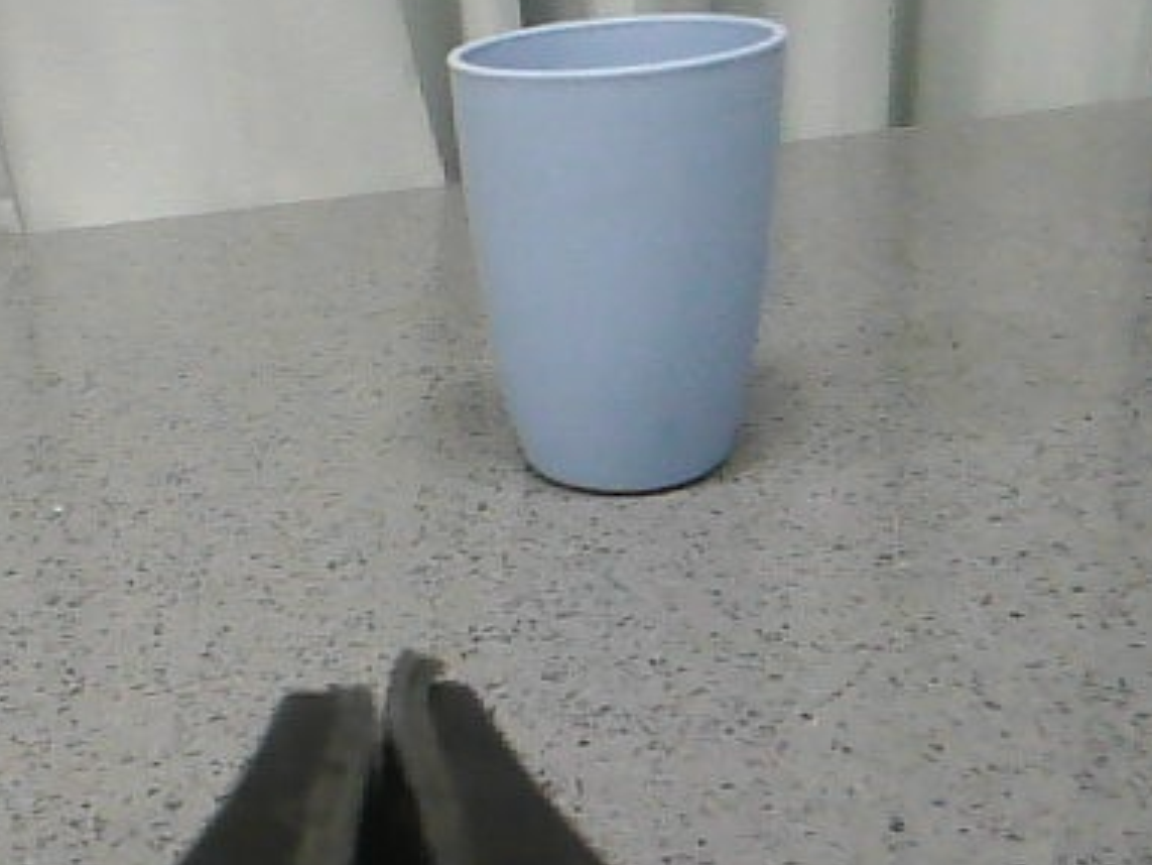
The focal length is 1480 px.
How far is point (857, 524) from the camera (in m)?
0.34
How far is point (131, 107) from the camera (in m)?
0.66
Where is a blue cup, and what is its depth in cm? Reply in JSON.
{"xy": [618, 255], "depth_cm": 33.0}
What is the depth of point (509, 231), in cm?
34.1
